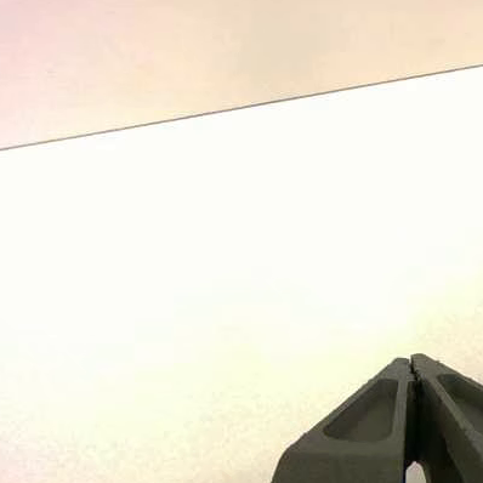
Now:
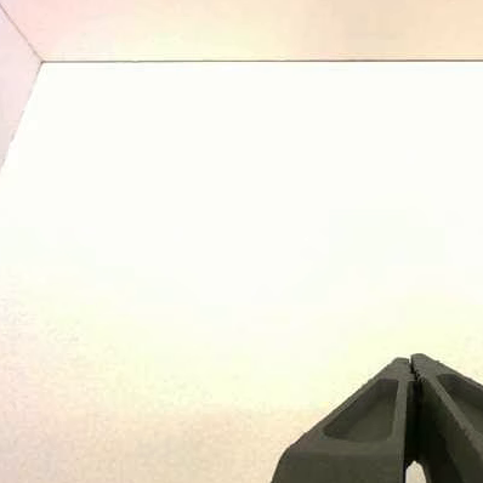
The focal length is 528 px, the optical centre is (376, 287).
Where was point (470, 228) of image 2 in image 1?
[323, 253]
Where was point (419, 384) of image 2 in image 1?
on the gripper
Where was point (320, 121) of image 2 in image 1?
[170, 179]
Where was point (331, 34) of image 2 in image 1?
[165, 96]
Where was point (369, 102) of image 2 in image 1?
[214, 152]
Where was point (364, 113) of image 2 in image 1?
[211, 164]
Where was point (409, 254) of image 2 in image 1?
[269, 288]
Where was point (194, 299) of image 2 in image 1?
[66, 374]
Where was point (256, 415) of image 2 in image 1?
[142, 474]
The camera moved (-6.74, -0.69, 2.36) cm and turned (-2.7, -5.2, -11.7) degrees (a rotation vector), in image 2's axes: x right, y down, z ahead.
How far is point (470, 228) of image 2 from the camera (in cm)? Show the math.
Match in image 1: (323, 253)
Lens distortion: small
Corrected for the turn = (323, 253) rotated by (2.7, 5.2, 11.7) degrees = (381, 223)
Shift in x = 381 - 470 = -89 px
Pixels from centre = 381 - 376 = 5 px
Depth = (focal length * move right - pixels from centre * move ahead) / shift = (528 * (-6.74) - 5 * 2.36) / (-89) = (-3558.72 - 11.8) / (-89) = -3570.52 / (-89) = 40.1 cm
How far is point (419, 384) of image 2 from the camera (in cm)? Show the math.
Match in image 1: it moves with the camera, so can't triangulate
Depth ~ 12.2 cm
